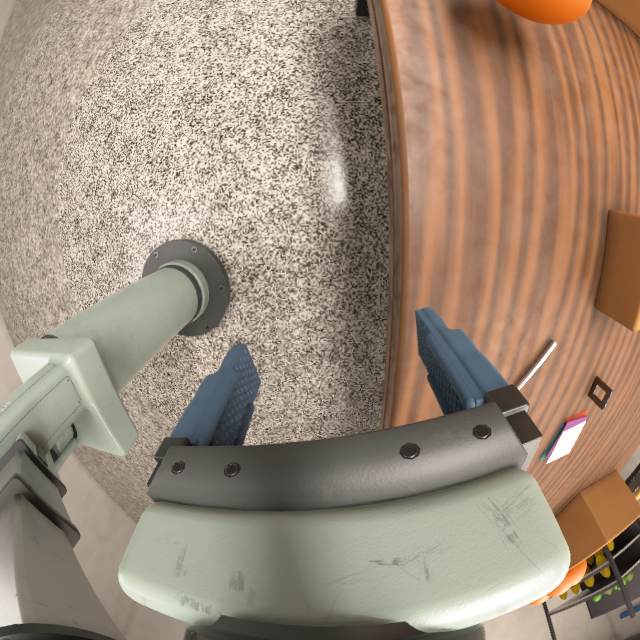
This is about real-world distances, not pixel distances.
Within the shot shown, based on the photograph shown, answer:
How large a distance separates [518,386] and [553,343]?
10.5 centimetres

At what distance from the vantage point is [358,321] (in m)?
1.256

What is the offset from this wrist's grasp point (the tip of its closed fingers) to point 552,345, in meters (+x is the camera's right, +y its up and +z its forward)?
(0.419, -0.031, 0.223)

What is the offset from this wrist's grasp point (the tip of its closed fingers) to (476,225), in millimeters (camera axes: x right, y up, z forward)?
(207, 146, 167)

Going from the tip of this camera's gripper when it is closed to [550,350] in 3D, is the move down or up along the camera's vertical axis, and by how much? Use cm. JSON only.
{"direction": "down", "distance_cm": 4.0}

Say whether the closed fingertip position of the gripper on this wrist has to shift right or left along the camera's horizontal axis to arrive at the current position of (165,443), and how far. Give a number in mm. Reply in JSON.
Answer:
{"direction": "left", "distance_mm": 64}

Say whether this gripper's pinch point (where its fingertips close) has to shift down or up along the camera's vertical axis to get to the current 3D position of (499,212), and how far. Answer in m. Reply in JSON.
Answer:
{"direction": "up", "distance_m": 0.167}

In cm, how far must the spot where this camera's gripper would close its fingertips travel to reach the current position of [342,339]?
115.0

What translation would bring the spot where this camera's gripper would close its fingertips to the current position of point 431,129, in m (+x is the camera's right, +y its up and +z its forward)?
(0.135, 0.259, 0.120)

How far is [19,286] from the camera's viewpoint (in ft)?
4.008

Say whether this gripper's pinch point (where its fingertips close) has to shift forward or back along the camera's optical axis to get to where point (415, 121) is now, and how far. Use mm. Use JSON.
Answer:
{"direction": "forward", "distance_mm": 117}

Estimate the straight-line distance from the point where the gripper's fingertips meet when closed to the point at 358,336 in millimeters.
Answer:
1150

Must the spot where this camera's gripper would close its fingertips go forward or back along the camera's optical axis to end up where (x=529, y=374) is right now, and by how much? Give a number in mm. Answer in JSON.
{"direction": "forward", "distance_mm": 248}

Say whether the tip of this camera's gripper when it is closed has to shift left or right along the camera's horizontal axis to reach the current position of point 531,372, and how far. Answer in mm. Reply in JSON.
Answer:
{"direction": "right", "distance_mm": 385}

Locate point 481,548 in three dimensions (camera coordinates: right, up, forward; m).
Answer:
(0.027, -0.038, 0.029)

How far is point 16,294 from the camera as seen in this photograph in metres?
1.250

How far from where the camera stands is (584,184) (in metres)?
0.268

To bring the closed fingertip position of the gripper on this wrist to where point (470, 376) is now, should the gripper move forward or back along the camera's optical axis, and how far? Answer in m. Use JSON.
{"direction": "back", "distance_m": 0.069}
